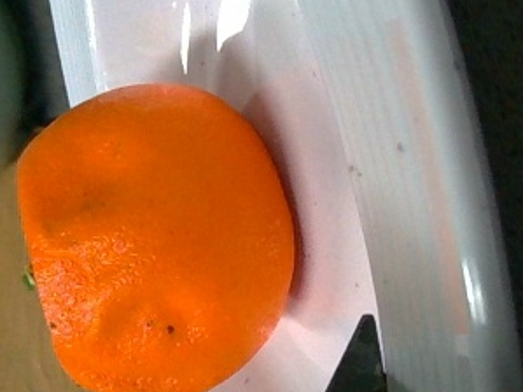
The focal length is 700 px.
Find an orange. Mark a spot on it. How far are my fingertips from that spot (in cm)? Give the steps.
Where the fingertips would meet: at (389, 334), depth ≈ 10.0 cm
Orange: at (156, 214), depth ≈ 14.0 cm
Ahead = object depth − fingertip depth = 14.0 − 10.0 = 4.0 cm
Right of the fingertips ≈ -4.4 cm
Down from the fingertips ≈ -1.5 cm
Straight-line distance = √(ahead² + right² + down²) = √(4.0² + (-4.4)² + (-1.5)²) = 6.1 cm
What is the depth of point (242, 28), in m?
0.161
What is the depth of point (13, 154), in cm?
33.3
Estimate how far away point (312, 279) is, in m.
0.166
